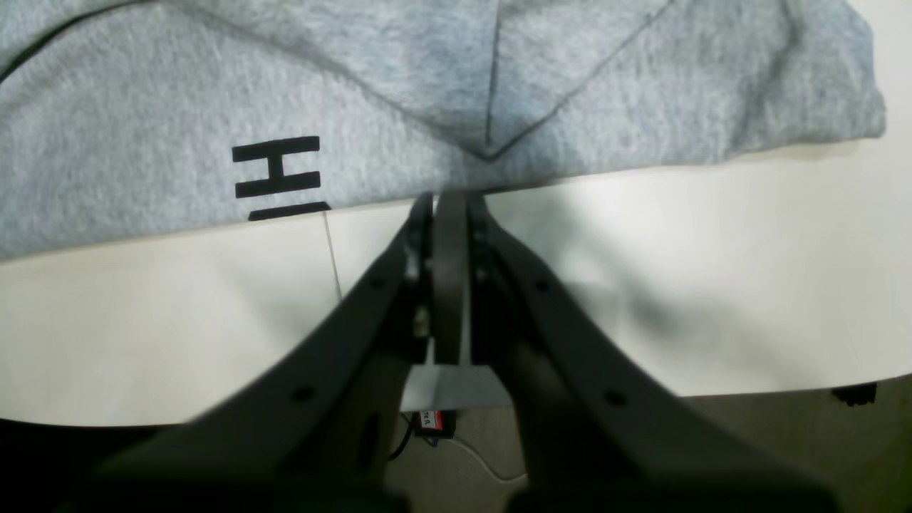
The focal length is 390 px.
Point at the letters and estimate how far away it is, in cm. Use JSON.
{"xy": [278, 174], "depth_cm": 13.9}
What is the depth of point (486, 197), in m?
0.13
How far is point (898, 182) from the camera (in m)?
0.12
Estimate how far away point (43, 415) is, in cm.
17.9
